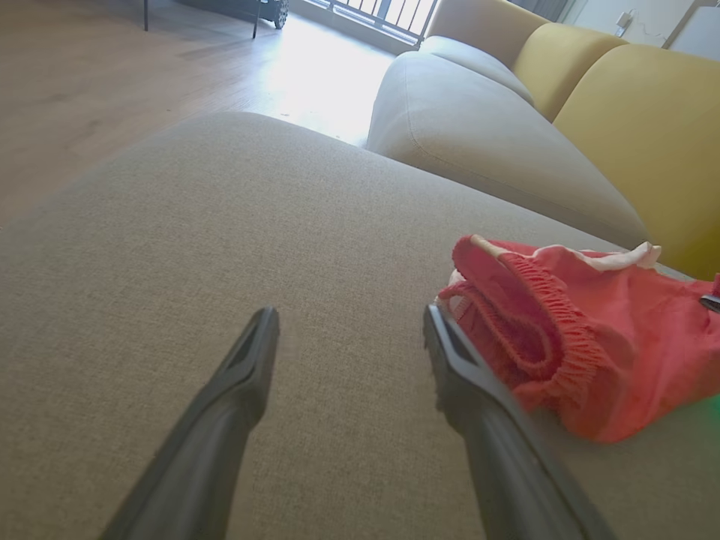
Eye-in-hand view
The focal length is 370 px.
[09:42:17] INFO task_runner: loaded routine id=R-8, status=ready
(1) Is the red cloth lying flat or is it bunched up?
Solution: The red cloth is bunched up in a loose heap.
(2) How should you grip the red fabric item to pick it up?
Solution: Pinch a raised fold gently
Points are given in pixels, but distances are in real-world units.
(3) From pixel (505, 317), how far is pixel (549, 327)? No need to be exact.
Solution: Roughly 2 cm.
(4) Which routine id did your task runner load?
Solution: The task runner loaded routine R-8.
(5) Distance from pixel (18, 72) to the point located at (529, 323)? No need to be exact.
Solution: Roughly 158 cm.
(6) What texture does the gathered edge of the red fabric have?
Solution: Ribbed, with small puckers
